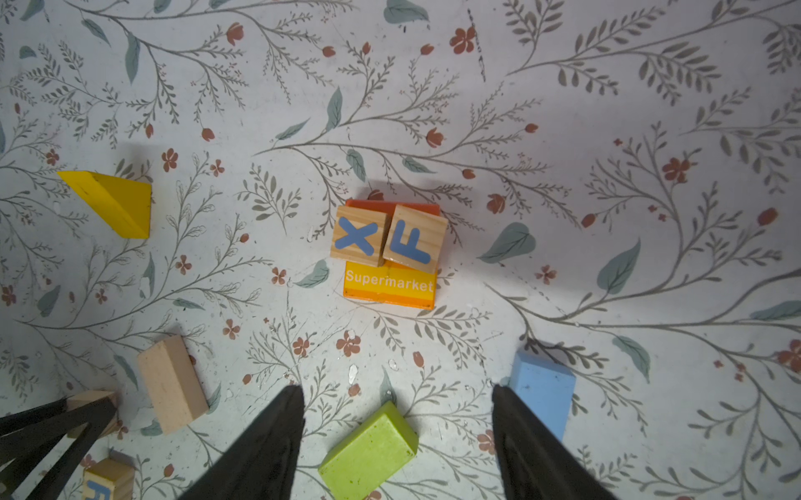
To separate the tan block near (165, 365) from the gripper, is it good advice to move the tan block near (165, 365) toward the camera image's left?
yes
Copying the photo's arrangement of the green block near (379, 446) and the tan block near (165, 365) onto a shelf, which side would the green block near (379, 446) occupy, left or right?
right
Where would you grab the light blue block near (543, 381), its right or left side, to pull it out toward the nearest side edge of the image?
right
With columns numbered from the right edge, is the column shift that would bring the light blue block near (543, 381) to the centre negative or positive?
positive
